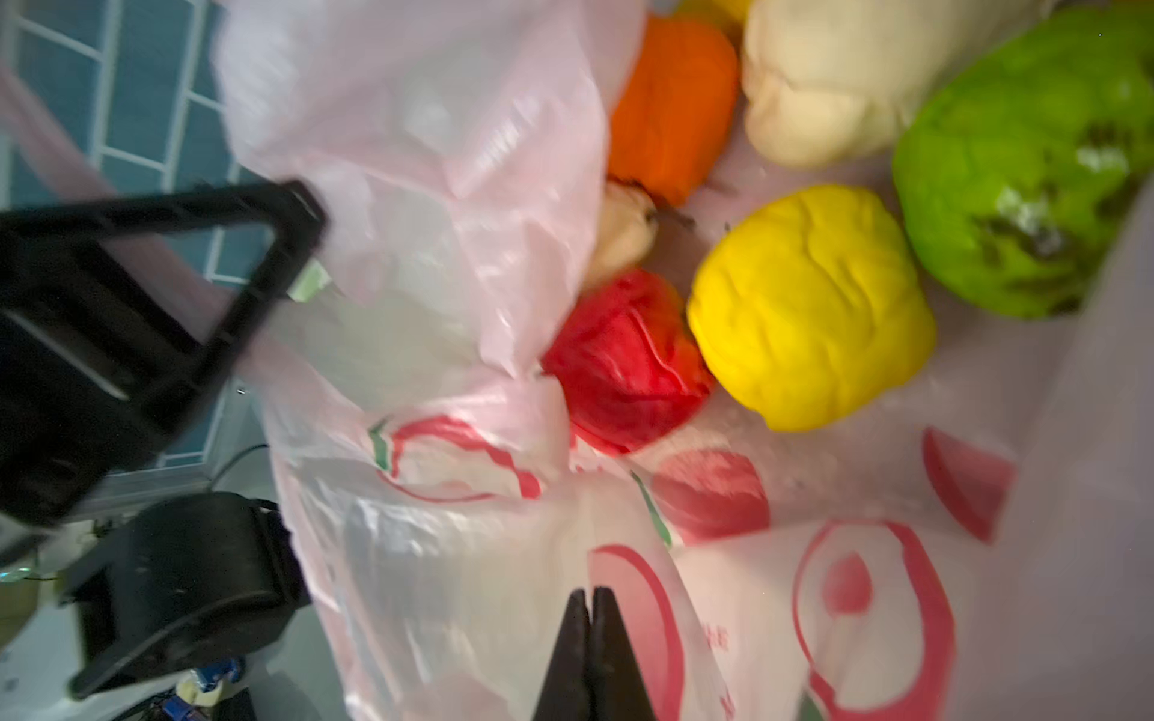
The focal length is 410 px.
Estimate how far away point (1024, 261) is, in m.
0.096
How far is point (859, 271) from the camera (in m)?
0.116
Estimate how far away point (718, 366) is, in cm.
13.9
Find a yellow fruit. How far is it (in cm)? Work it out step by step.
Position in the image: (811, 319)
Endpoints: (763, 207), (854, 409)
Span in pixels = sqrt((854 - 763)**2 + (409 - 207)**2) = 222 px
Actual span ~ 6.5 cm
Distance from the camera = focal length * actual span / span in pixels = 410 * 6.5 / 222 = 12.0 cm
